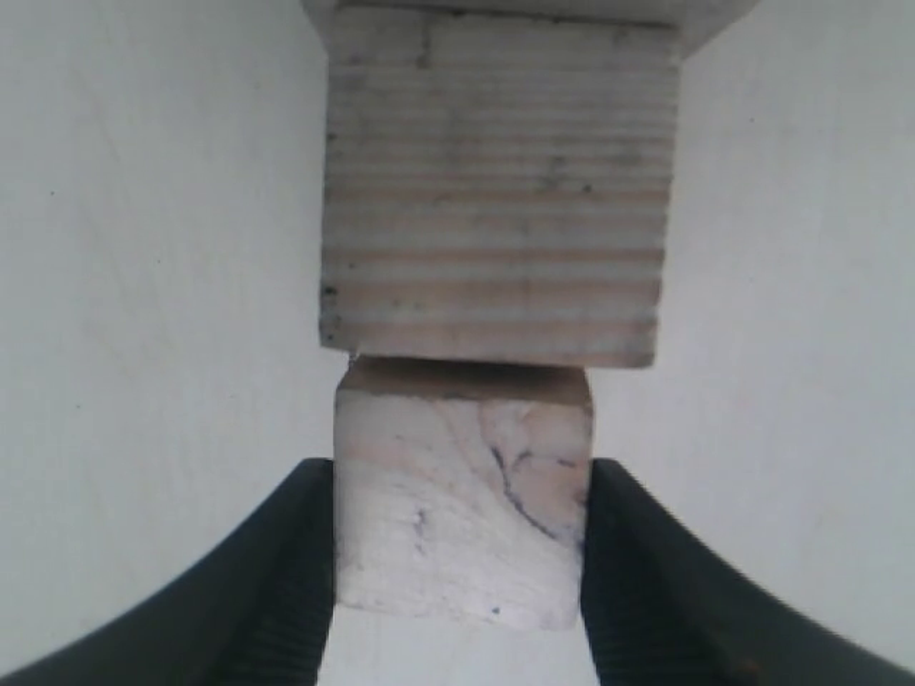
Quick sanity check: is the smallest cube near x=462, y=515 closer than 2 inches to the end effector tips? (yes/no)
yes
